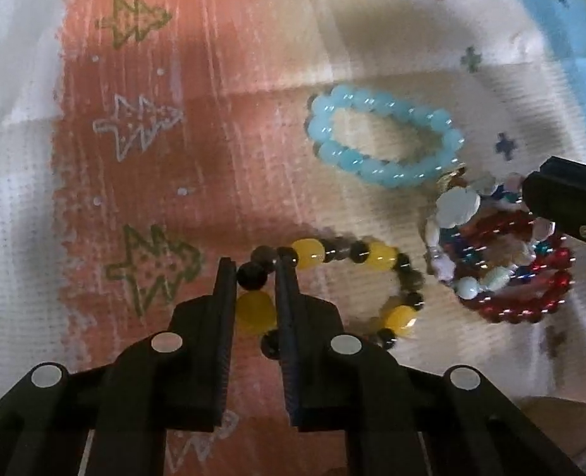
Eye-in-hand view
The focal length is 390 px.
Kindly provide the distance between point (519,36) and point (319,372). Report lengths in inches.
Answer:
The Euclidean distance from point (519,36) to point (319,372) measures 9.9 inches.
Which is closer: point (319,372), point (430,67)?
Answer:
Looking at point (319,372) and point (430,67), the camera sits closer to point (319,372).
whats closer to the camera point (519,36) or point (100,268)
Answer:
From the camera's viewpoint, the closer of point (519,36) and point (100,268) is point (100,268).
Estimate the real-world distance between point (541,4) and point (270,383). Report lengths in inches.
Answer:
The Euclidean distance from point (541,4) to point (270,383) measures 12.4 inches.
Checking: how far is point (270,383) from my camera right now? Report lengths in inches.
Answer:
As far as I can tell, point (270,383) is 6.0 inches from the camera.
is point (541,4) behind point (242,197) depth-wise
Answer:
yes
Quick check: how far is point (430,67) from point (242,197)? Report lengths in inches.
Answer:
Going straight from point (430,67) to point (242,197) covers 5.0 inches.
